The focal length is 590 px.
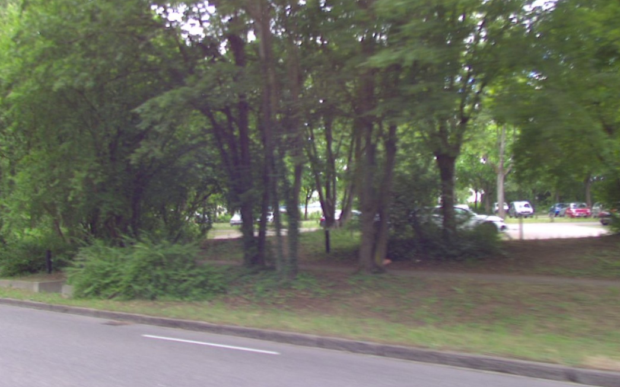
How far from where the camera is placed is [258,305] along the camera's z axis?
496 inches

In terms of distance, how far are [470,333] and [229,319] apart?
4182mm

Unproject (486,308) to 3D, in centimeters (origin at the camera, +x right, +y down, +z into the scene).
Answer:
(306, 198, 1077)

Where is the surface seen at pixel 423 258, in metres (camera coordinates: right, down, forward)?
(3.55, 2.01, 19.29)

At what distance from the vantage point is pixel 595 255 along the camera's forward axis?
17408mm

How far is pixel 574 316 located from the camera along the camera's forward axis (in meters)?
9.85

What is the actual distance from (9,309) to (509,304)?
11270mm

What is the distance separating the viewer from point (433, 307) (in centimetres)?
1109

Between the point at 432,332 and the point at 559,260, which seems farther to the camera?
the point at 559,260

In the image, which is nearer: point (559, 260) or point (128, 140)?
point (128, 140)

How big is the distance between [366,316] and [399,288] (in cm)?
155

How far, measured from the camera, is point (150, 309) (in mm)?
12301

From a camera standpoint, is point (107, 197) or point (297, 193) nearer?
point (297, 193)

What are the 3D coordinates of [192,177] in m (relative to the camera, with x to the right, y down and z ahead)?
(-3.50, -0.47, 17.39)

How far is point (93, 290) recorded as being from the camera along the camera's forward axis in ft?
45.1

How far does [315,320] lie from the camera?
10828 millimetres

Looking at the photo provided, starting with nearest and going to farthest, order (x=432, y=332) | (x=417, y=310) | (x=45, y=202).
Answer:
(x=432, y=332)
(x=417, y=310)
(x=45, y=202)

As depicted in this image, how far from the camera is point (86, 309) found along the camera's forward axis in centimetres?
1233

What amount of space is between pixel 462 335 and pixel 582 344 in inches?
61.5

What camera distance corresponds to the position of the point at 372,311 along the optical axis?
11325mm

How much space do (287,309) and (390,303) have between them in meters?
2.07

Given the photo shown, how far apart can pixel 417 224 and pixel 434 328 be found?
9.93 metres

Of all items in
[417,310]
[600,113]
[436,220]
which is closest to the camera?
[417,310]
